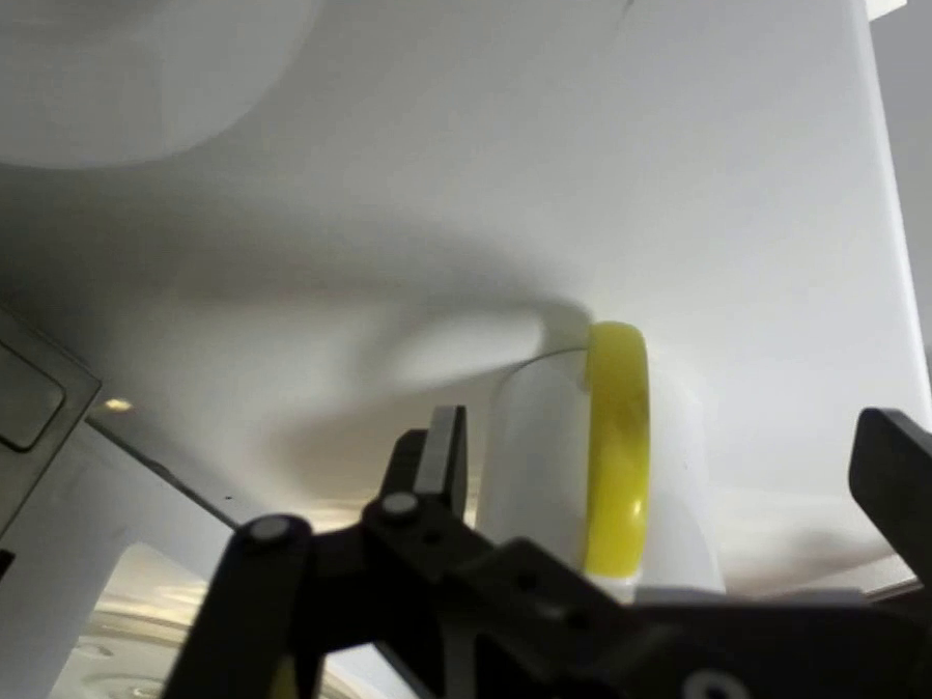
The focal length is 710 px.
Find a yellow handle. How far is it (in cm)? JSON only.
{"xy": [618, 449], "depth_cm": 17.9}
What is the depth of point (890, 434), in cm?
14.7
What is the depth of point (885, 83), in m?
0.373
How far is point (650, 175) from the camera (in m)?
0.198
